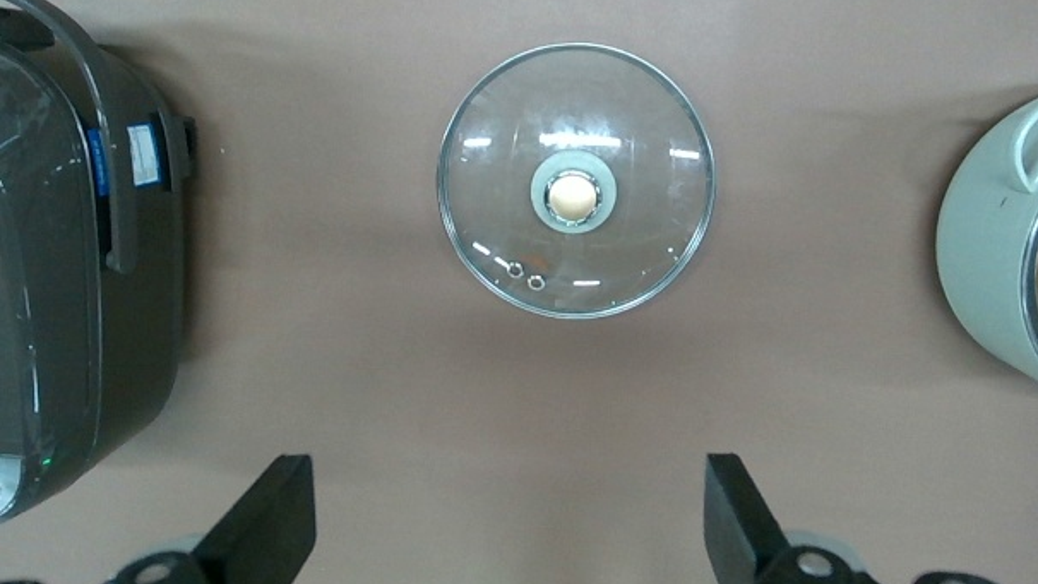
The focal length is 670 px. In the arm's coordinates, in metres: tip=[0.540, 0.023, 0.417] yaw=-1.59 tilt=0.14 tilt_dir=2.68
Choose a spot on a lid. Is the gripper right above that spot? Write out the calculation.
Lid: pixel (576, 177)
Spot straight below the gripper: (567, 198)
Error right in the picture ≈ 0.007 m
Error up in the picture ≈ 0.015 m
Picture right, in the arm's axes = (cos(yaw), sin(yaw)) = (cos(-1.59), sin(-1.59)) = (-0.019, -1.000)
Picture up, in the arm's axes = (-sin(yaw), cos(yaw)) = (1.000, -0.019)
Move = error right × picture right + error up × picture up = 0.007 × (-0.019, -1.000) + 0.015 × (1.000, -0.019) = (0.015, -0.007) m
Goal = tip + move = (0.540, 0.023) + (0.015, -0.007) = (0.555, 0.016) m
Length of the move = √(0.015² + (-0.007)²) = 0.017 m
Lined up (within 0.02 m)? 0.017 < 0.02, so yes
